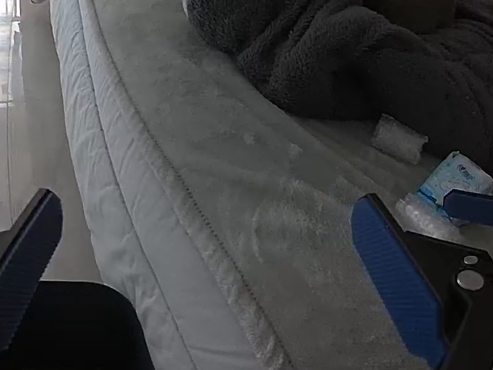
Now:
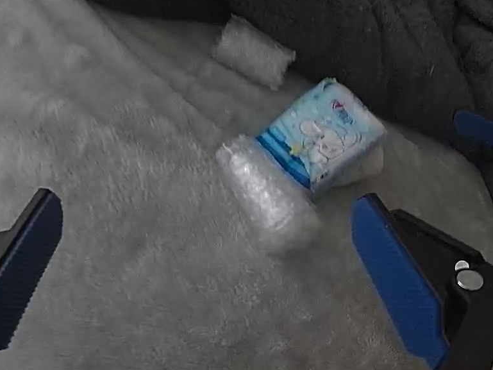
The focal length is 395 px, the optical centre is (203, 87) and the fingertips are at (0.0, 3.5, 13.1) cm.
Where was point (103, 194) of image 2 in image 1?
[340, 235]
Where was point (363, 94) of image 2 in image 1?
[476, 159]
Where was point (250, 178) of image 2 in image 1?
[420, 216]
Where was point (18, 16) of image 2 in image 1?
[245, 123]
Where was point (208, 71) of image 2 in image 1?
[372, 155]
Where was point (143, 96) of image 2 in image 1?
[342, 175]
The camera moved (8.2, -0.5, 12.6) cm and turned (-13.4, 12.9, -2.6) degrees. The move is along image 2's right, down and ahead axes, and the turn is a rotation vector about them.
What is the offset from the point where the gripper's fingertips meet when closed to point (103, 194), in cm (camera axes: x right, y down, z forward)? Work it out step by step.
Match in image 1: (340, 235)
Lens distortion: too large to triangulate
Depth by eye: about 18.3 cm
Right of the camera: about -4.9 cm
Down from the camera: about 5.2 cm
Offset = (right, down, depth) - fingertips = (-4.9, 5.2, 18.3) - (0.0, 3.5, 13.1) = (-4.9, 1.7, 5.2) cm
Between the fingers? no
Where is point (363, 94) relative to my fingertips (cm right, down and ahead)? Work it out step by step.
Match in image 1: (476, 159)
Lens distortion: too large to triangulate
Depth by eye: about 34.5 cm
Right of the camera: about 14.8 cm
Down from the camera: about 0.6 cm
Offset = (right, down, depth) - fingertips = (14.8, 0.6, 34.5) - (0.0, 3.5, 13.1) = (14.8, -2.9, 21.4) cm
Between the fingers? no
